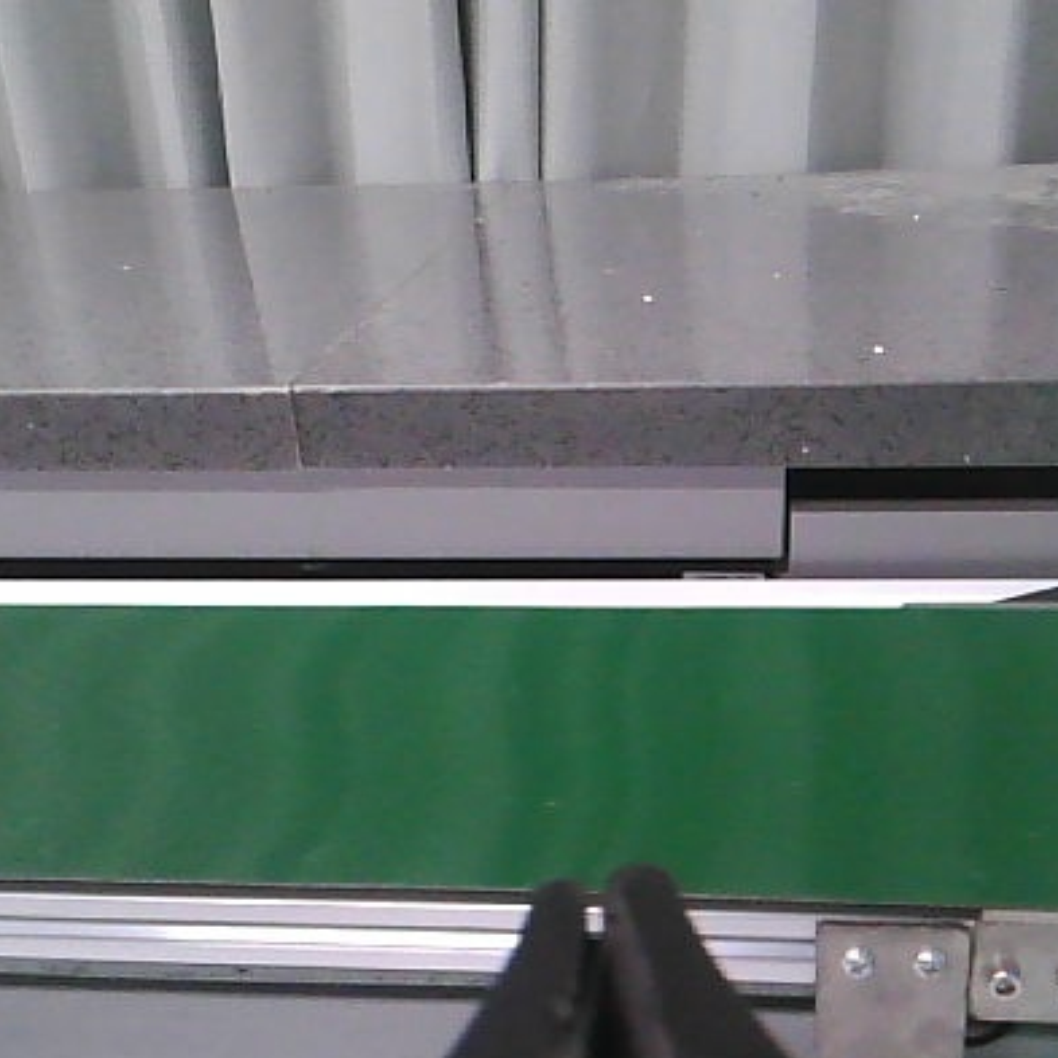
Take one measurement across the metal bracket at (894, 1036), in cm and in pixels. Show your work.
True size ≈ 3.3 cm
Edge pixels: (813, 1031), (963, 1041)
Apparent size = √((963 − 813)² + (1041 − 1031)²) = 150 px
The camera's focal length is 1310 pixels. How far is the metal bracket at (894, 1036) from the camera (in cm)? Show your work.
Distance = focal length × true size / apparent size = 1310 × 3.3 / 150 = 28.8 cm
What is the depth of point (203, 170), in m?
1.077
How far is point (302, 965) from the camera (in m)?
0.319
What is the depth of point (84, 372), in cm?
61.5
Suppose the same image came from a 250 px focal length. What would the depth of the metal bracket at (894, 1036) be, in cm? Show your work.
Distance = focal length × true size / apparent size = 250 × 3.3 / 150 = 5.5 cm
